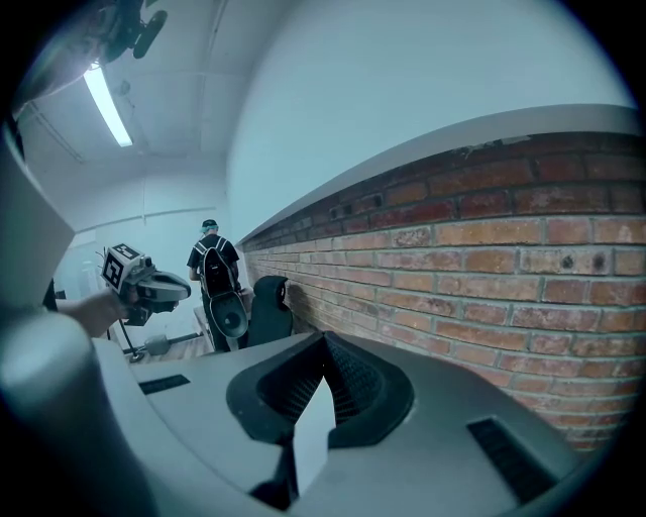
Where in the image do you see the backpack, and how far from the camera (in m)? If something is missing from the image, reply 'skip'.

(216, 272), 1.26 m

